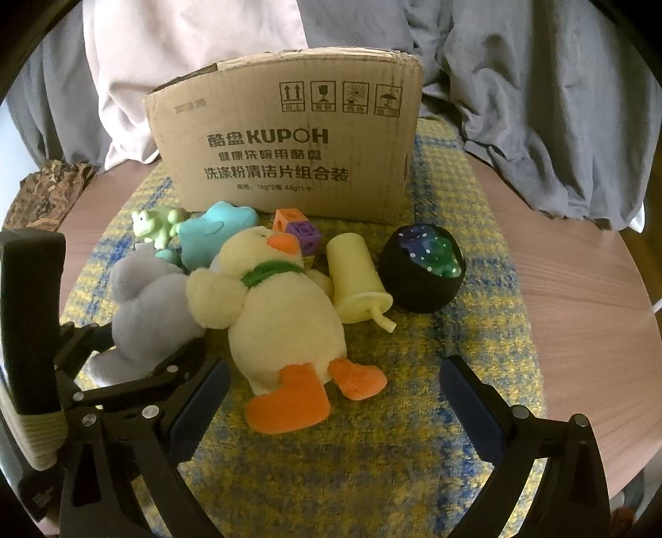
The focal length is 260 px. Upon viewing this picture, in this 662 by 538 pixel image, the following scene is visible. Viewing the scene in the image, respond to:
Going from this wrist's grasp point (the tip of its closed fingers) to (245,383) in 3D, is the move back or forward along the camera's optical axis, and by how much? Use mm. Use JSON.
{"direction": "forward", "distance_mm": 25}

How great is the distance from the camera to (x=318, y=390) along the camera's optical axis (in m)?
0.108

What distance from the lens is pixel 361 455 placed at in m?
0.129

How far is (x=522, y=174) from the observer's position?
26.8cm

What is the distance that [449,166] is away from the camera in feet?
0.986

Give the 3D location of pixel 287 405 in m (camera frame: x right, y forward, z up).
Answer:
(-0.020, 0.101, -0.053)

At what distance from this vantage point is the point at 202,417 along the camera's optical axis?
0.075 meters

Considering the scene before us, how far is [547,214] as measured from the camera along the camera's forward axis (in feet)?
0.846

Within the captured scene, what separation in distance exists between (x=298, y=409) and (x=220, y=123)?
0.202 meters

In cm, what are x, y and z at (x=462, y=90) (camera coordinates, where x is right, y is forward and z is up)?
(19.7, 26.9, 29.7)

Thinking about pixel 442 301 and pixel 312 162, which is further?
pixel 312 162

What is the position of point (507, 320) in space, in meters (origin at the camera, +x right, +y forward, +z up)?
(0.142, 0.173, -0.030)

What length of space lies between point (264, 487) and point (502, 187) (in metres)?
0.430

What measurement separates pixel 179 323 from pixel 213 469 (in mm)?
99

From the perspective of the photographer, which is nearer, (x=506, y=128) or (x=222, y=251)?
(x=222, y=251)

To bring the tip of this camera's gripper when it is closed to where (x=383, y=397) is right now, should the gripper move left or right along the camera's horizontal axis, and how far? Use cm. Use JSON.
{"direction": "right", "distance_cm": 3.0}

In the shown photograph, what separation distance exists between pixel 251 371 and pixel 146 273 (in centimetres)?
10.9

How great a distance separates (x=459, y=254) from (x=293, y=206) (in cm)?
15.1

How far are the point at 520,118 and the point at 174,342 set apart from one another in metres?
0.541

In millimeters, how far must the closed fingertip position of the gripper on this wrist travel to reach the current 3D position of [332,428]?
53

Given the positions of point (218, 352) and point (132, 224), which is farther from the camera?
point (132, 224)

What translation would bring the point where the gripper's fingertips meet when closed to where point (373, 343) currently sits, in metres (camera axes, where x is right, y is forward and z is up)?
(0.026, 0.039, -0.003)

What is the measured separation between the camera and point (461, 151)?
329mm

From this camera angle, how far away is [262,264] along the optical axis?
0.137 meters

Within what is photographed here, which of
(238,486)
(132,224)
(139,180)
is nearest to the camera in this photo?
(238,486)

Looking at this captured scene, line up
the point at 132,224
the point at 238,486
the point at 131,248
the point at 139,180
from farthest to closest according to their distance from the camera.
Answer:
the point at 139,180 → the point at 132,224 → the point at 131,248 → the point at 238,486

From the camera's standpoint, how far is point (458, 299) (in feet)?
0.611
